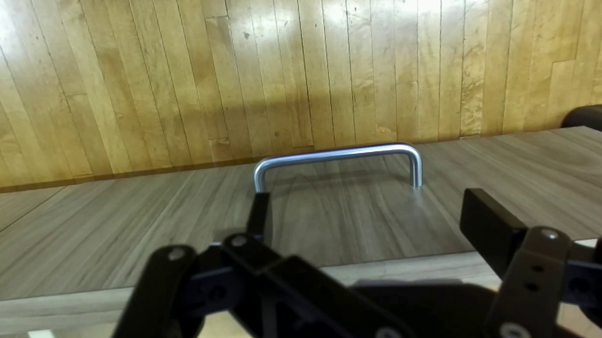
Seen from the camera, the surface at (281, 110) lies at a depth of 949mm.
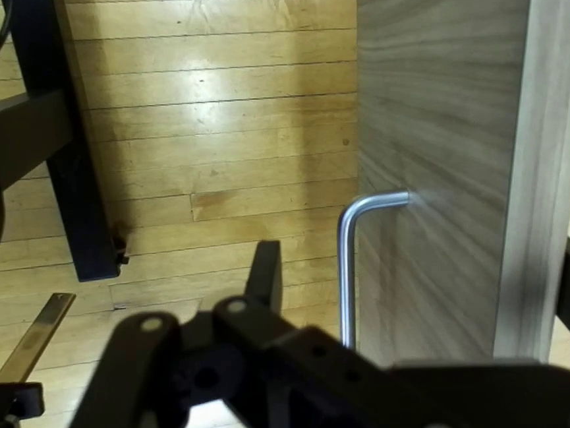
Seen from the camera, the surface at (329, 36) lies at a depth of 883mm.
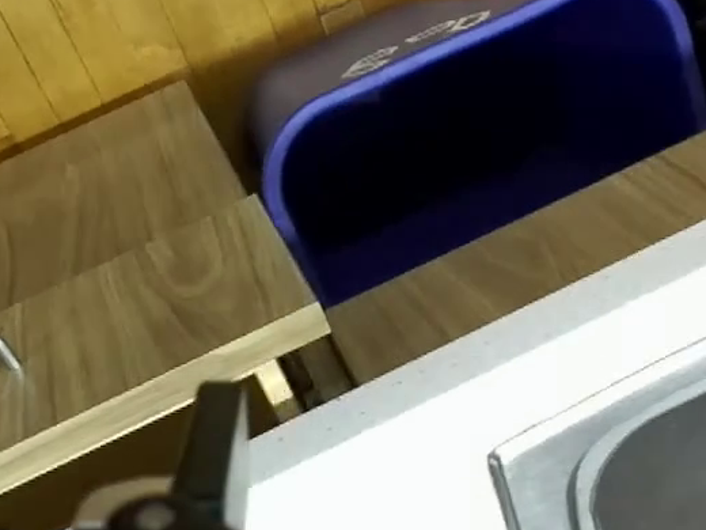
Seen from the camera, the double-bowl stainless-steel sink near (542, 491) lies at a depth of 544mm.
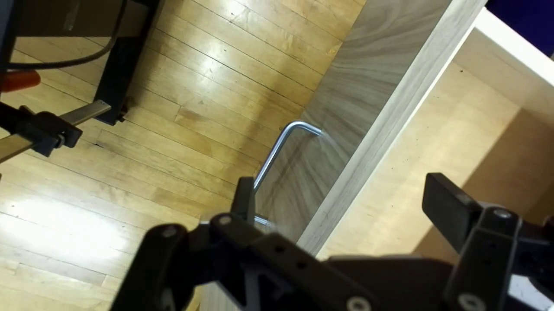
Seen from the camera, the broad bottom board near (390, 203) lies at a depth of 358mm.
